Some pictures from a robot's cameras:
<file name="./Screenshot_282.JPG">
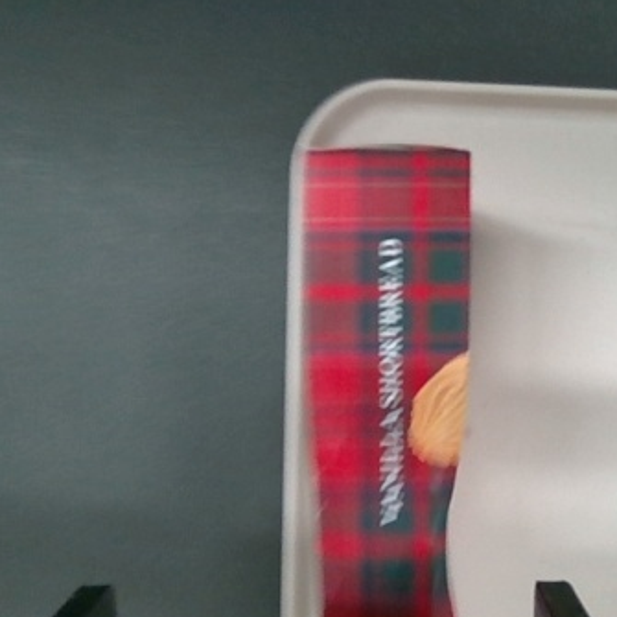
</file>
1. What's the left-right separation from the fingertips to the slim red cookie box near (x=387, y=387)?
About 0.6 in to the right, I think.
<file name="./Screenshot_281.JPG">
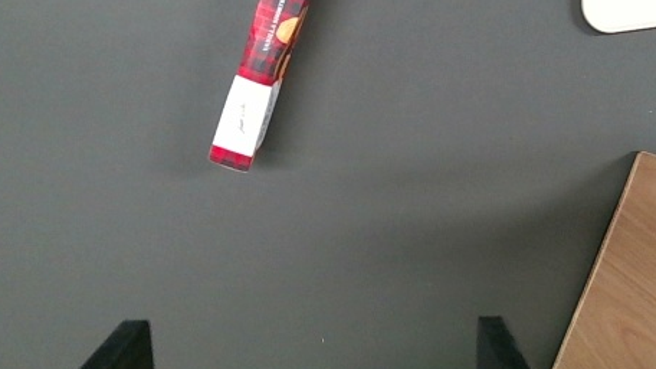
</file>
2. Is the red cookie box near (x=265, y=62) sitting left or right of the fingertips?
left
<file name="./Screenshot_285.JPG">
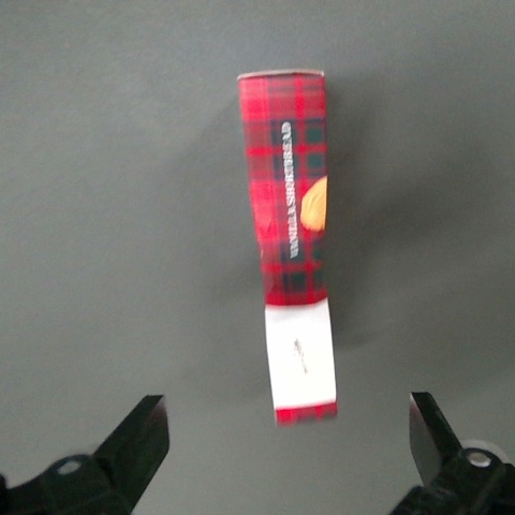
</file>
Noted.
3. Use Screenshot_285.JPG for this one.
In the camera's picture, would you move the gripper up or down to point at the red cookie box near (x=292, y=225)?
It has to go up to point at the red cookie box near (x=292, y=225).
